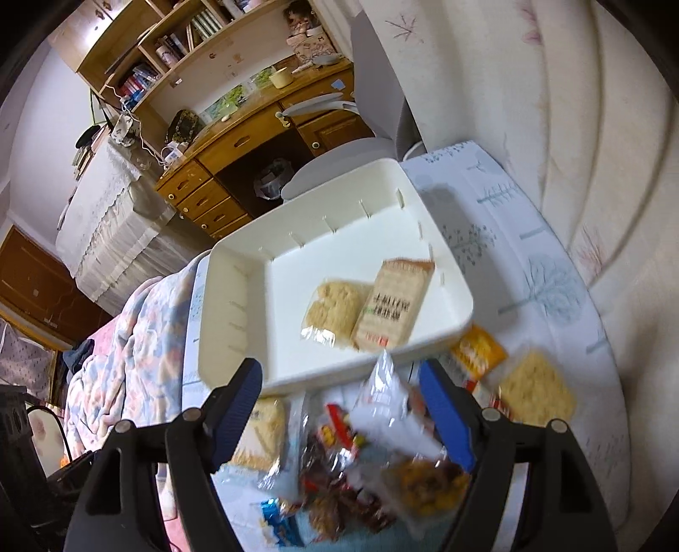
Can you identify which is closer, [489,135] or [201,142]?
[489,135]

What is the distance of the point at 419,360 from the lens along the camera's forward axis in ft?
0.853

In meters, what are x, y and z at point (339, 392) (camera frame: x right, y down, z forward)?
(-0.003, 0.119, 0.292)

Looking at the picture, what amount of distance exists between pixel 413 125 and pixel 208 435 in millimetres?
591

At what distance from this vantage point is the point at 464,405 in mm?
77

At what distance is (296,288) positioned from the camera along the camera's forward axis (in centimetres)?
38.9

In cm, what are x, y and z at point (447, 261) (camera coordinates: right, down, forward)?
(10.1, -3.0, 23.4)

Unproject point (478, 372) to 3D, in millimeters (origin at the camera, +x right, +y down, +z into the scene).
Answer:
(136, 79, 224)

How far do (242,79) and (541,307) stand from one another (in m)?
1.716

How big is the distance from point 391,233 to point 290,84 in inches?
39.80

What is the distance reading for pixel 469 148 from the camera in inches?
14.78

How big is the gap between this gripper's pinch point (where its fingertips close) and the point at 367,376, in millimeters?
152

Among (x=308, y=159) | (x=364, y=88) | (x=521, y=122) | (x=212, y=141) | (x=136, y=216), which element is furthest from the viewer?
(x=308, y=159)

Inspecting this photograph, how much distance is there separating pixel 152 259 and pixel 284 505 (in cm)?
169.9

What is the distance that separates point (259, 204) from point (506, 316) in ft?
4.961

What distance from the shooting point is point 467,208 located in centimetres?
32.9

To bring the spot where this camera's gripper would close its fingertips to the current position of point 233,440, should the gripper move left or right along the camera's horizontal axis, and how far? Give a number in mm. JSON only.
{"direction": "left", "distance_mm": 39}

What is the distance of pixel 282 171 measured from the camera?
4.716ft

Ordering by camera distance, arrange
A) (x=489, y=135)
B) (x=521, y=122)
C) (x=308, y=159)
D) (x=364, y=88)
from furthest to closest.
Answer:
(x=308, y=159), (x=364, y=88), (x=489, y=135), (x=521, y=122)

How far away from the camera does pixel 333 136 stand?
3.355ft

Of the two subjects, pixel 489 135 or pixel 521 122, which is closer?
pixel 521 122

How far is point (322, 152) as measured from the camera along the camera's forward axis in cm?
108.9

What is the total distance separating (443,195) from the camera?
0.355m

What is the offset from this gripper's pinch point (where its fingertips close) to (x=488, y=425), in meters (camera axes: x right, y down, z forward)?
(0.045, 0.006, -0.064)

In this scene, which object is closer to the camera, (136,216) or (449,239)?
(449,239)

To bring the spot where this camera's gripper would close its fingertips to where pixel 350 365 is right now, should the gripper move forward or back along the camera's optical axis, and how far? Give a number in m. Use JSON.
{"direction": "forward", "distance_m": 0.086}

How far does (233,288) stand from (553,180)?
48.4 cm
